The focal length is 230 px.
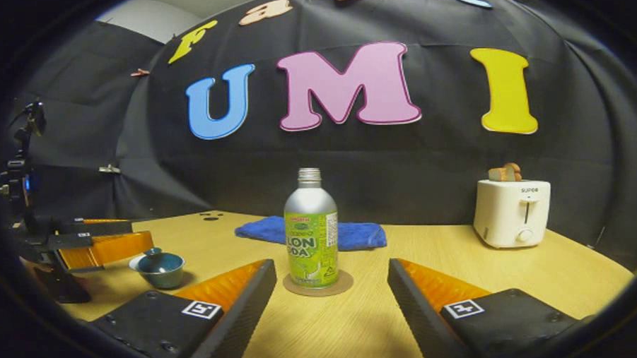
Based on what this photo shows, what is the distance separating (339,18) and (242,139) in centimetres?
49.7

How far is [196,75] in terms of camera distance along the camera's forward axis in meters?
0.64

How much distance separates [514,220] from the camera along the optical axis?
0.30 m

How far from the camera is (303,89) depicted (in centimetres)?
54.9

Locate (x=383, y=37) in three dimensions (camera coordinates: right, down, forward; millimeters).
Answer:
(160, -415, 453)

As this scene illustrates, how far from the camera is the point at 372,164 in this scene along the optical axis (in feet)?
1.80

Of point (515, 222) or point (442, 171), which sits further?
point (442, 171)

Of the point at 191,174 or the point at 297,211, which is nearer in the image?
the point at 297,211

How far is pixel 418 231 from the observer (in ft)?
1.67

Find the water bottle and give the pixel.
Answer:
[310, 229]

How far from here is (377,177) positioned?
55.2 centimetres

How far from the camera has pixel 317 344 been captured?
0.16m

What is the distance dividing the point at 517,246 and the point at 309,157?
560 millimetres

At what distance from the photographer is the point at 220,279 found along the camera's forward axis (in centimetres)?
11.3

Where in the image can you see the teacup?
[160,268]

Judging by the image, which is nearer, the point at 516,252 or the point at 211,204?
the point at 516,252

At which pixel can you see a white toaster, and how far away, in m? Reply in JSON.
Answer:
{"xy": [512, 212], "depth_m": 0.301}

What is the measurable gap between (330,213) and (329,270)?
0.09 m

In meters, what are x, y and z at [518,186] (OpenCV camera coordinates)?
(0.375, 0.015, 0.298)

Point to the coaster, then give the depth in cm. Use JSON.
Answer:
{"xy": [322, 291], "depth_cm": 26.3}

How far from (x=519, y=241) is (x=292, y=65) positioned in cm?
72.6
